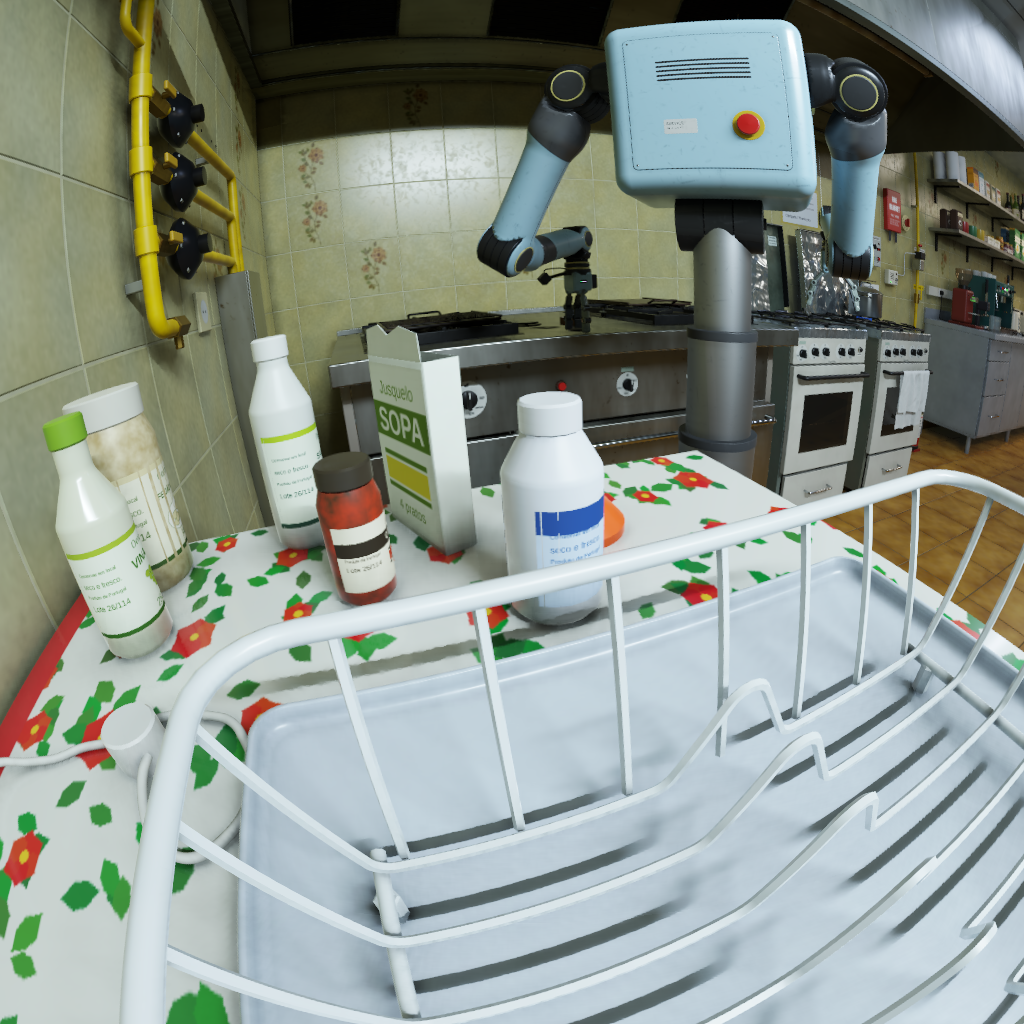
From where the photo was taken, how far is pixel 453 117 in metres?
1.679

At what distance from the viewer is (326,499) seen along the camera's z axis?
0.313m

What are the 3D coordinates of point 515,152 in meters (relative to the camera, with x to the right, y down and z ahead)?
(0.014, -1.482, 1.808)

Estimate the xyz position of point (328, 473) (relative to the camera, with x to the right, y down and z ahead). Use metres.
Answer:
(-0.112, -0.023, 0.305)

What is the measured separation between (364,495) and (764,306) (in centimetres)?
252.4

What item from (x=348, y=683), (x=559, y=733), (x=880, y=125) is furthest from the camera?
(x=880, y=125)

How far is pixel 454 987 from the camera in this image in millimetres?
124

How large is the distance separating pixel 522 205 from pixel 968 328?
11.883ft

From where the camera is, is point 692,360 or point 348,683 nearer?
point 348,683

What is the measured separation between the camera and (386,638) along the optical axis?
0.314m

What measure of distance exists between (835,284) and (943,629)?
2909mm

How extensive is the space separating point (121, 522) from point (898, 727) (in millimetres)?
442

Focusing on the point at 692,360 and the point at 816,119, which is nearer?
the point at 692,360

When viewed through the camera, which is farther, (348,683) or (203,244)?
(203,244)

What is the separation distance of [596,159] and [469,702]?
2.352 metres

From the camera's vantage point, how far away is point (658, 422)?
142.8 centimetres

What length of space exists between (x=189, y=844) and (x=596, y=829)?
156 mm

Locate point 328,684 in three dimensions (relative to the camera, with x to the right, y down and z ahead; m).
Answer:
(-0.105, 0.099, 0.276)

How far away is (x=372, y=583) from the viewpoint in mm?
338

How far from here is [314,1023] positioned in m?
0.106

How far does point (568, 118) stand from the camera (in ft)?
2.347

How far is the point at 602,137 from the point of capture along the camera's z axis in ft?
6.119

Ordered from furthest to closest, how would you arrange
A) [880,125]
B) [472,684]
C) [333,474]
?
[880,125] → [333,474] → [472,684]
